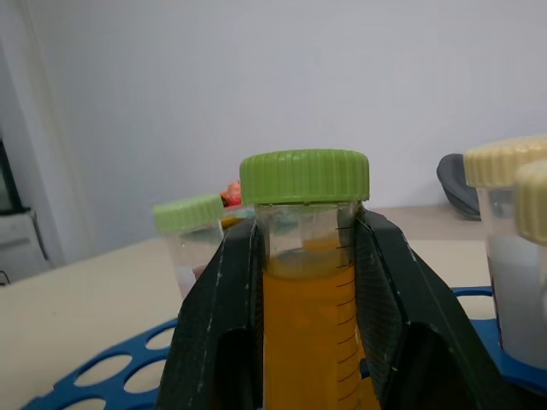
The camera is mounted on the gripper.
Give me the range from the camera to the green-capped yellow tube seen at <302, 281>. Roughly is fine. Around 8cm.
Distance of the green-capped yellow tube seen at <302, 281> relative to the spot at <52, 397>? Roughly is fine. 12cm
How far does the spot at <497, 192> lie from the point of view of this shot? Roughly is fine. I'd say 12cm.
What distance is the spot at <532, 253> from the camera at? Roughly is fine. That's 11cm.
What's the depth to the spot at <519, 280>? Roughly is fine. Roughly 11cm from the viewpoint.
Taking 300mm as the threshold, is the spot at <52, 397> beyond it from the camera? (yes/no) no
